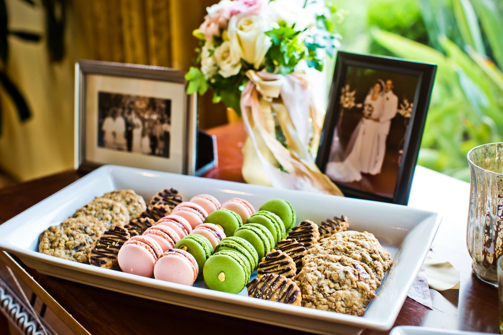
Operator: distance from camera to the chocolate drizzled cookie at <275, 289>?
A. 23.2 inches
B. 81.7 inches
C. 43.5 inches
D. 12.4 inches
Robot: A.
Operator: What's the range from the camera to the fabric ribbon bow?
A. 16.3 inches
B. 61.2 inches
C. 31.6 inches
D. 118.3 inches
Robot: C.
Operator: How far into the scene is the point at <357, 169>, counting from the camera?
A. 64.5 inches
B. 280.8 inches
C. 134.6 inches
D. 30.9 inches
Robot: D.
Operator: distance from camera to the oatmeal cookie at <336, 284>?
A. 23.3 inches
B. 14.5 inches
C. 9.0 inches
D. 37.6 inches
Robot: A.
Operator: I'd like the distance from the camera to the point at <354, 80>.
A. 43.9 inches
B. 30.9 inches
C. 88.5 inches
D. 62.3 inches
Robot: B.
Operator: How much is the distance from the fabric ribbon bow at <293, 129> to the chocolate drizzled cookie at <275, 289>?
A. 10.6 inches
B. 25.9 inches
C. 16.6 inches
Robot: A.
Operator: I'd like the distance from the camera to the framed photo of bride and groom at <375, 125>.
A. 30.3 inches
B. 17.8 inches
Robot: A.
